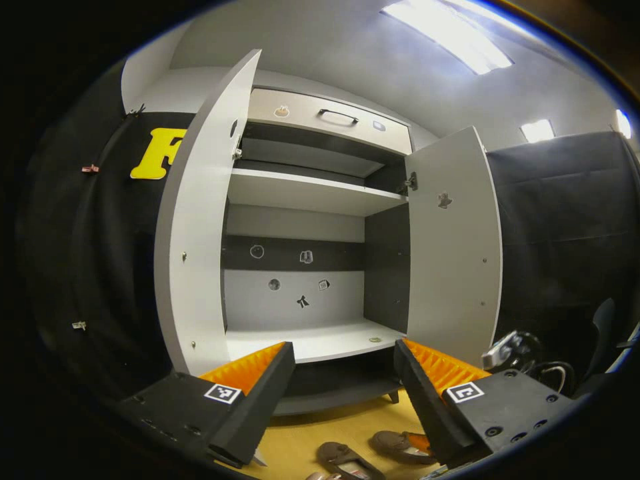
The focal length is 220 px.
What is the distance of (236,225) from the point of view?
65.0 centimetres

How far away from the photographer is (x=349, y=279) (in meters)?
0.746

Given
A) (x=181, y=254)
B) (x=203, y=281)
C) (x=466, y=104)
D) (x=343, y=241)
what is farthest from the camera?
(x=466, y=104)

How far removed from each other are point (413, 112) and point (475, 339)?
2894 millimetres

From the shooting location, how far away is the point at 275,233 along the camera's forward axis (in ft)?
2.258

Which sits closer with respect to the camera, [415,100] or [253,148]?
[253,148]

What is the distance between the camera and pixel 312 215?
2.414ft

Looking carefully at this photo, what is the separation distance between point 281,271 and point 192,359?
0.535 meters

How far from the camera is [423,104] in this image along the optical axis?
1.887m

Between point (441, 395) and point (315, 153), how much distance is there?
69.4 cm

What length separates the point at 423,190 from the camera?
49.2cm

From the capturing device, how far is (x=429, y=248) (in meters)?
0.464

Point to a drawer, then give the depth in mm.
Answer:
[331,119], 499 mm

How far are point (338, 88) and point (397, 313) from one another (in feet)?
8.815

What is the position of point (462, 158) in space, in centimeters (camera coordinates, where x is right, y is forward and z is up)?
(31.1, 36.6, 21.3)

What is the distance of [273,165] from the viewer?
2.330 ft

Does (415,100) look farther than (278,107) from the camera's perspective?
Yes

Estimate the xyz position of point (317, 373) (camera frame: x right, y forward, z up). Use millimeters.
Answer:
(-22, 580, -502)
